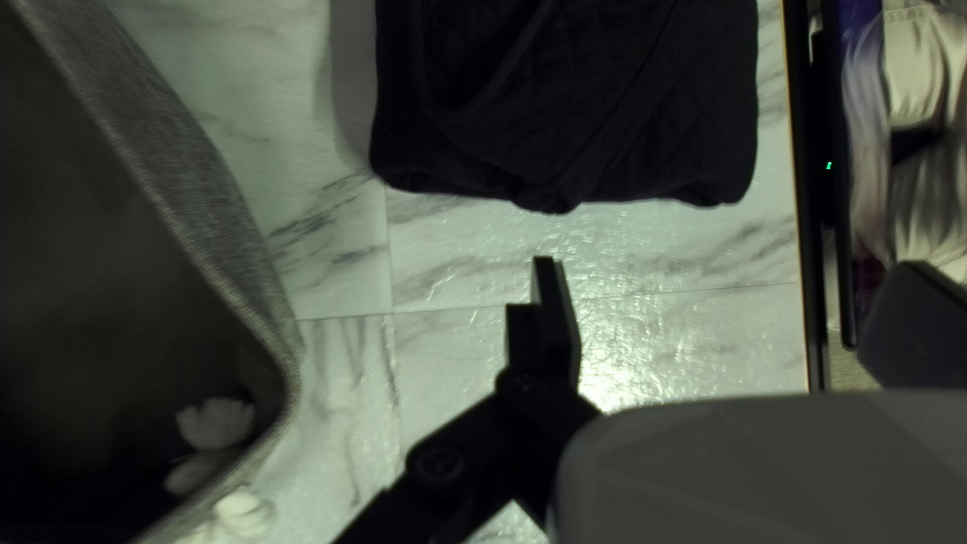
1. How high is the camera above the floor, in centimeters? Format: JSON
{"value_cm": 34.6}
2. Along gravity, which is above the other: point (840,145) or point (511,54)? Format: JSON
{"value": "point (511,54)"}
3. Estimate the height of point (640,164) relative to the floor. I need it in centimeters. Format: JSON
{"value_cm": 8.0}
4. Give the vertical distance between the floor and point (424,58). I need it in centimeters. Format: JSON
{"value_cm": 8.7}
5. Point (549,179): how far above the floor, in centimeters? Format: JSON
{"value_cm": 8.9}
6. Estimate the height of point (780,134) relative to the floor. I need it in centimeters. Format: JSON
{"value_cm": 0.0}
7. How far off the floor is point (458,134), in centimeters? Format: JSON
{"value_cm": 9.8}
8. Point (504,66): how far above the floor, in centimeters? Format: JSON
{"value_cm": 10.9}
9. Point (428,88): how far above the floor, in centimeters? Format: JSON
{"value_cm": 9.4}
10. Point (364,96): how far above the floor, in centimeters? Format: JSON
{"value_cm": 0.0}
